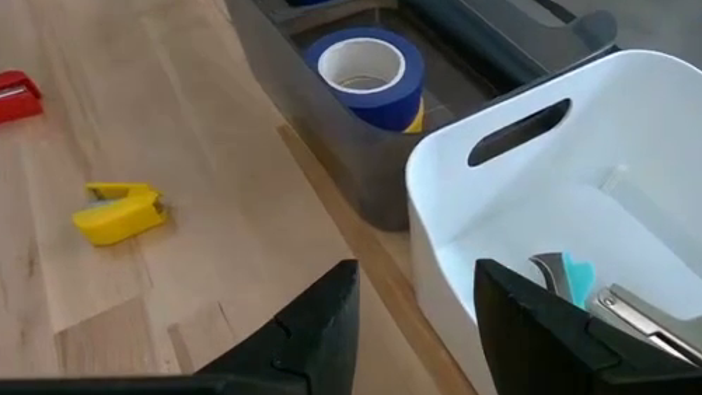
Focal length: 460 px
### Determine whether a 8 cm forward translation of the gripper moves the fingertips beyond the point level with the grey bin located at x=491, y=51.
No

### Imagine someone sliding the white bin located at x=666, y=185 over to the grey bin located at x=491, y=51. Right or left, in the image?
Left

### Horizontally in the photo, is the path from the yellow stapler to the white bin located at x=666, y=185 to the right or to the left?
Right

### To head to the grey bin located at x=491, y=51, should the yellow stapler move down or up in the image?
Up

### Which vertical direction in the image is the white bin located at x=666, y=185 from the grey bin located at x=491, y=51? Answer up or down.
Down

